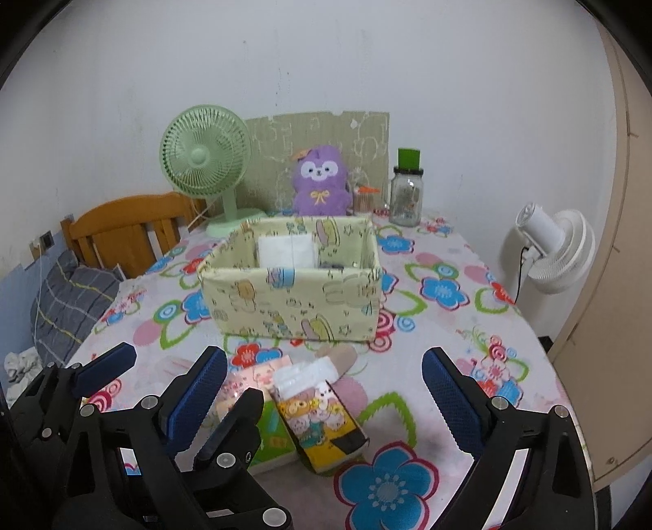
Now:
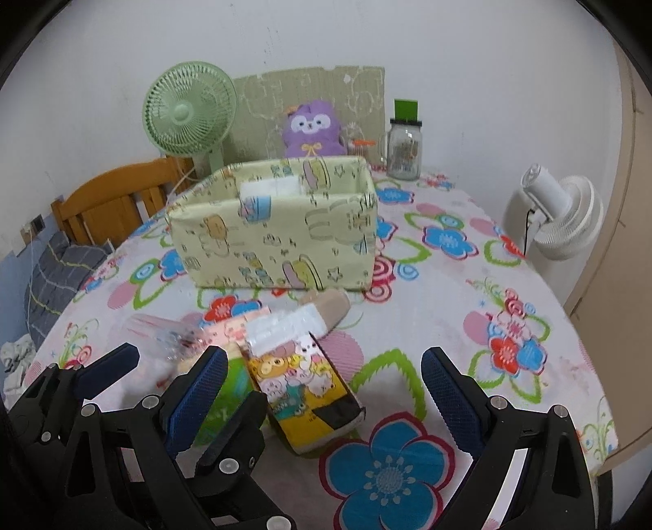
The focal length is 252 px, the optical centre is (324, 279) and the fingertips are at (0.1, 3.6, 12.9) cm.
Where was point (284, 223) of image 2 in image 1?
[305, 290]
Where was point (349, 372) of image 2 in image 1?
[356, 410]
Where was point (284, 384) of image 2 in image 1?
[307, 421]
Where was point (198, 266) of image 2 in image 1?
[225, 318]
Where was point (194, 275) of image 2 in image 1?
[221, 324]
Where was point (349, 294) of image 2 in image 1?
[356, 346]
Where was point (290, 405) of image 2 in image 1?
[313, 437]
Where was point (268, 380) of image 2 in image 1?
[295, 418]
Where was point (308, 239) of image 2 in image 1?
[324, 303]
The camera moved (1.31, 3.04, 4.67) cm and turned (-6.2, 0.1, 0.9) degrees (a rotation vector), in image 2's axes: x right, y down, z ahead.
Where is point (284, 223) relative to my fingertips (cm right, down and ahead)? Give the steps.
Same point in image 1: (305, 290)
Lens distortion: small
Without the rotation = (305, 290) rotated by (6.2, -0.1, -0.9) degrees = (304, 263)
Parallax in y = 263 - 223 = 40 px
Pixels from centre = 263 - 279 = -16 px
Depth = (focal length × move down - pixels from centre × move ahead) / parallax = (252 × 3.04 - (-16) × 4.67) / 40 = (766.08 - (-74.72)) / 40 = 840.8 / 40 = 21.0 cm
Right of the camera = (x - centre x) × depth / focal length = (284 - 324) × 21.0 / 252 = -3.3 cm
Down from the camera = (y - centre y) × depth / focal length = (223 - 279) × 21.0 / 252 = -4.7 cm
Offset = (right, down, depth) - fingertips = (-3.3, -4.7, 21.0) - (0.1, 3.6, 12.9) = (-3.4, -8.3, 8.1) cm
Between the fingers? no
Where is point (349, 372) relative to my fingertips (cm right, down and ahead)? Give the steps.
Same point in image 1: (356, 410)
Lens distortion: too large to triangulate
Estimated depth ≈ 17.9 cm
Right of the camera ≈ 1.9 cm
Down from the camera ≈ 6.9 cm
Offset = (right, down, depth) - fingertips = (1.9, 6.9, 17.9) - (0.1, 3.6, 12.9) = (1.8, 3.3, 5.0) cm
Between the fingers? no
